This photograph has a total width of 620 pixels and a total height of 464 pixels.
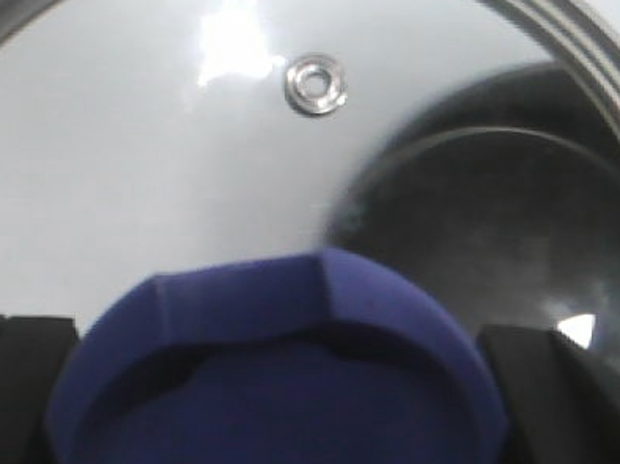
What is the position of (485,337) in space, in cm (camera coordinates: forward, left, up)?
(10.6, -2.4, -1.4)

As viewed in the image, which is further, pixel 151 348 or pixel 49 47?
pixel 49 47

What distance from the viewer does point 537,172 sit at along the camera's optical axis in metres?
0.304

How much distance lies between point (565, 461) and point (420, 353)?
0.061ft

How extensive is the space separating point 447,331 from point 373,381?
10 mm

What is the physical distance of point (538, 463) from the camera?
8.5 centimetres

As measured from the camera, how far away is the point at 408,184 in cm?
30.1

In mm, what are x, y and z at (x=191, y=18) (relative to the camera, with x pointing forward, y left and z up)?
(317, 49, 89)

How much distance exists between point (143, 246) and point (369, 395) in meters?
0.241

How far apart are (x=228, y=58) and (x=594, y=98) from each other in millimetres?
170

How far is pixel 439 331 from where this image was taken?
9.0cm

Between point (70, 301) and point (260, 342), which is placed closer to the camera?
point (260, 342)

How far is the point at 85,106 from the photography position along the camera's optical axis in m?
0.316

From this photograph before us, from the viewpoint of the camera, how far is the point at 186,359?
8.7 centimetres

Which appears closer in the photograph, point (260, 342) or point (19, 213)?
point (260, 342)

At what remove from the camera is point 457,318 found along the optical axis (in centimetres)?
30.8

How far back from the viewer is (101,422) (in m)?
0.086
